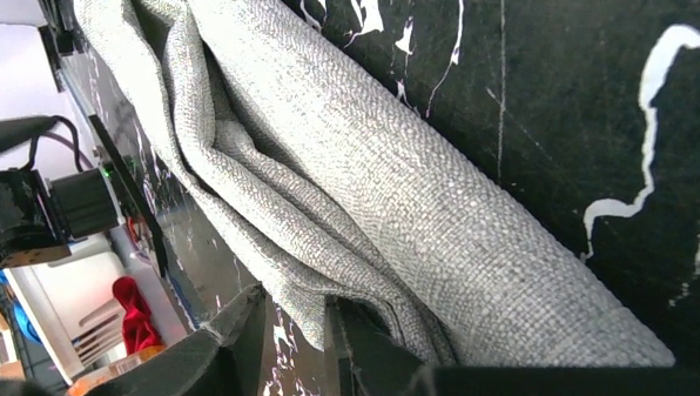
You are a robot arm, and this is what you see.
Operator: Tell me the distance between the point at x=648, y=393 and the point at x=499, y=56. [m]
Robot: 0.062
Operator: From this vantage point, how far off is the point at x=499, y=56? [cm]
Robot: 8.5
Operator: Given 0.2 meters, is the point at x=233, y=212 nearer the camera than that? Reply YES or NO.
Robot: YES
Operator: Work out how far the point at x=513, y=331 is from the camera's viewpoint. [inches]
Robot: 3.3
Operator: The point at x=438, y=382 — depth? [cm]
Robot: 3.6
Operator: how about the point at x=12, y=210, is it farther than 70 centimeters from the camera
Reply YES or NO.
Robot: NO
